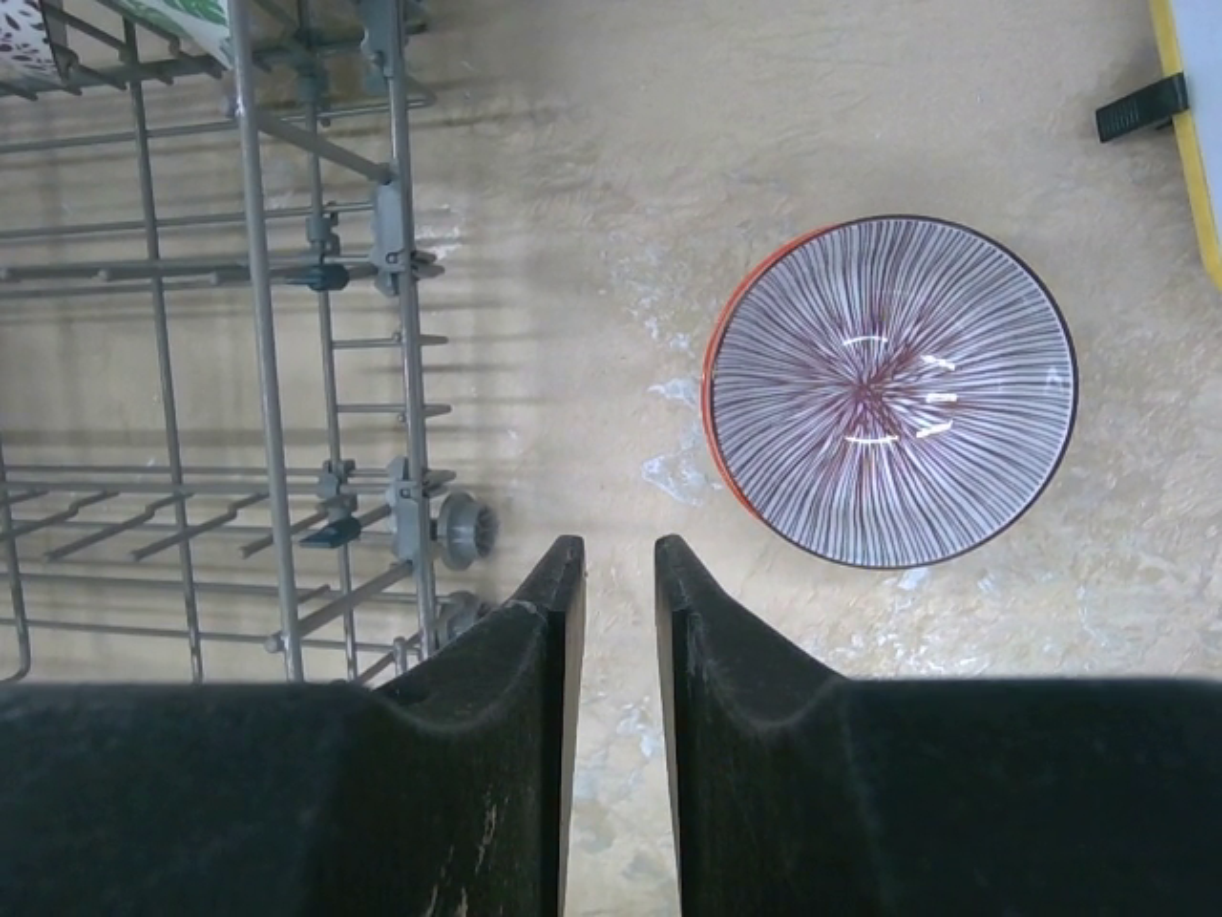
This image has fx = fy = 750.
- How about the patterned bowl at (892, 363), does it exceed 10 inches across? (yes/no)
- no
- Which one is more distant from the lens: the patterned bowl at (892, 363) or the rack?
- the rack
- In three-dimensional space, how far apart are the patterned bowl at (892, 363) and the rack at (86, 526) in inches?
- 17.0 inches
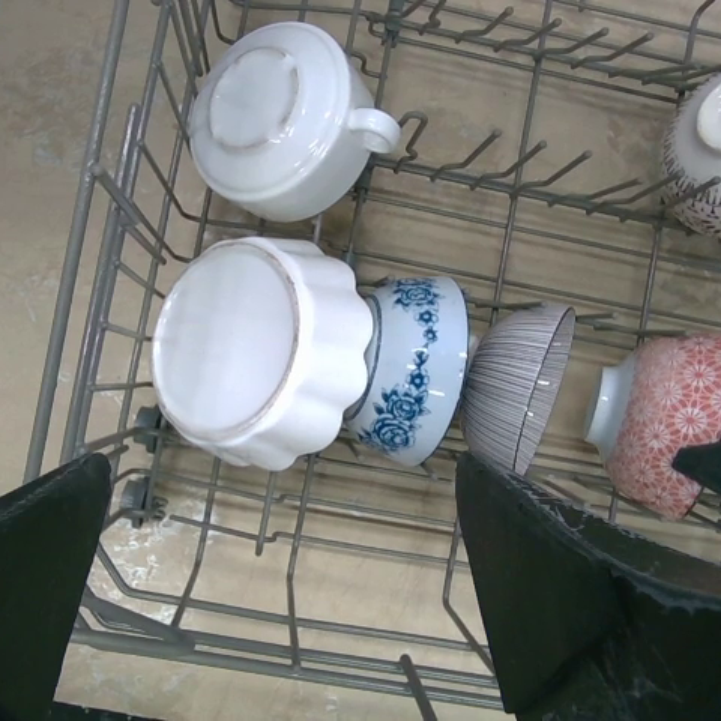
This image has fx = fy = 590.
- How about the white bowl at (418, 349), does it exceed 1 inch across? (yes/no)
- yes
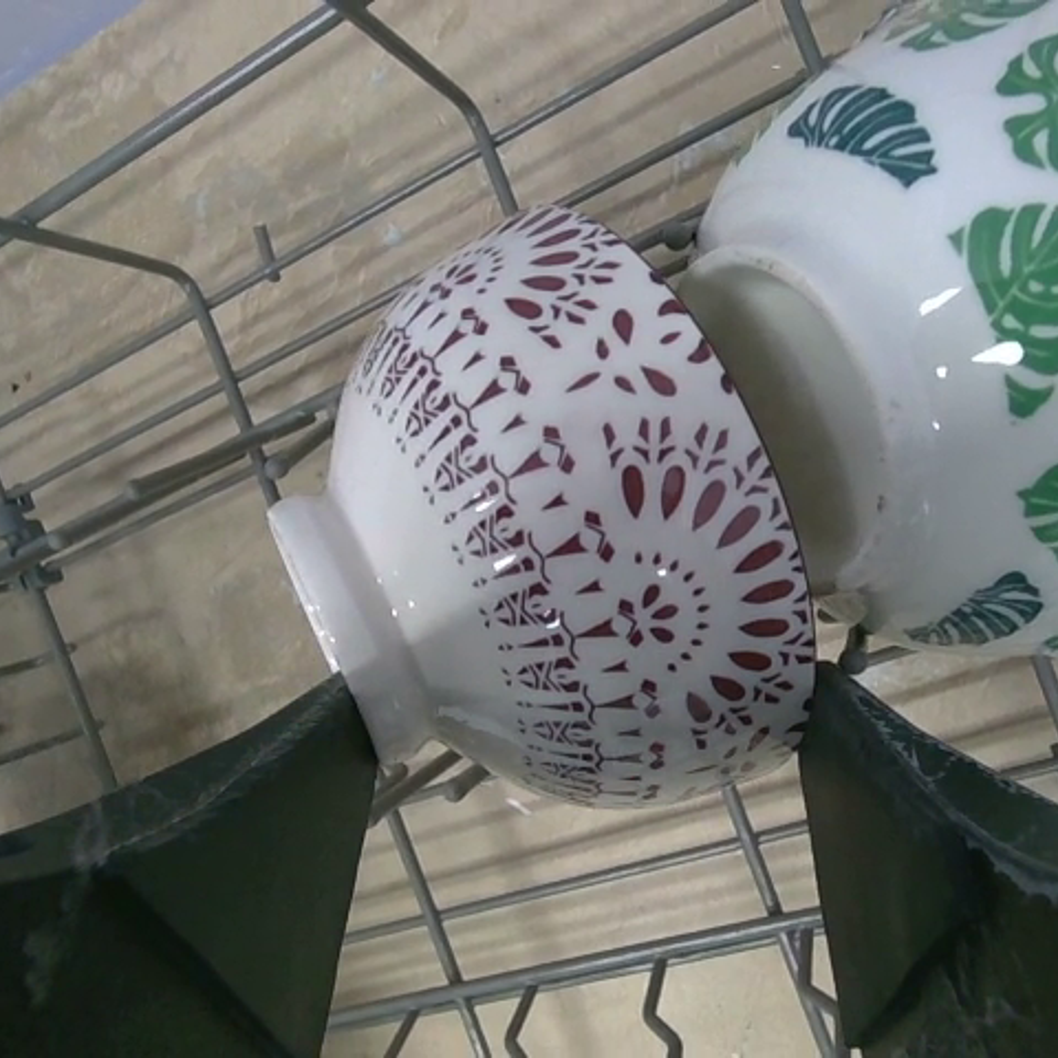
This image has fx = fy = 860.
- How about the maroon-patterned white bowl at (545, 563), does it exceed 6 inches across? (yes/no)
- no
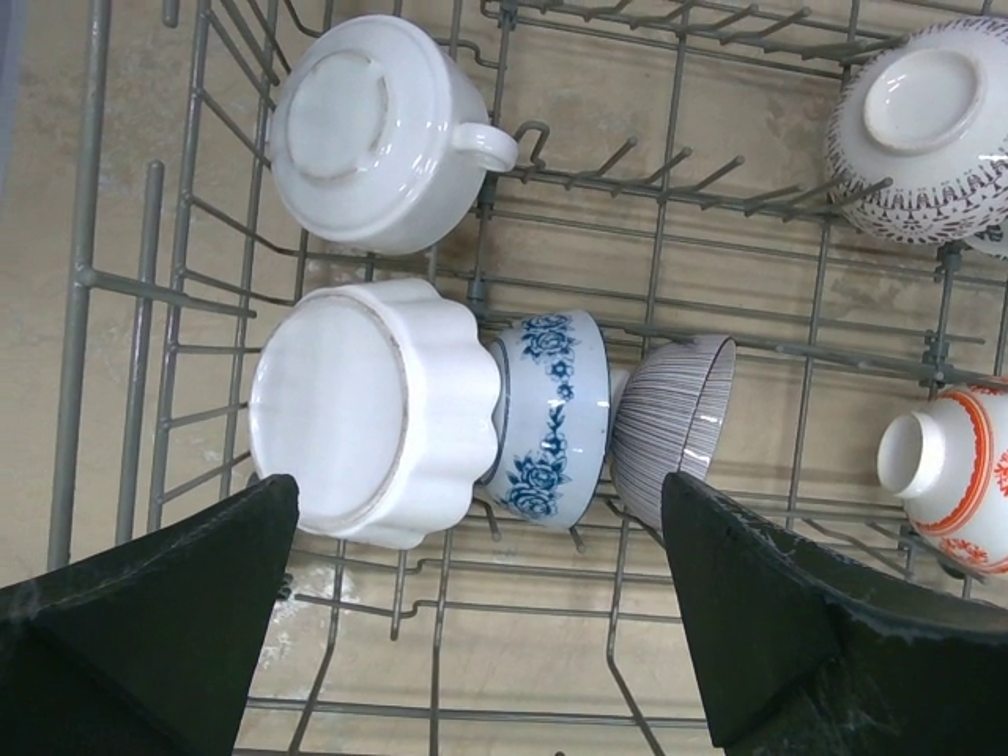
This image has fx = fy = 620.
- How about the blue-flowered bowl at (552, 416), does it exceed 3 inches across? (yes/no)
- no
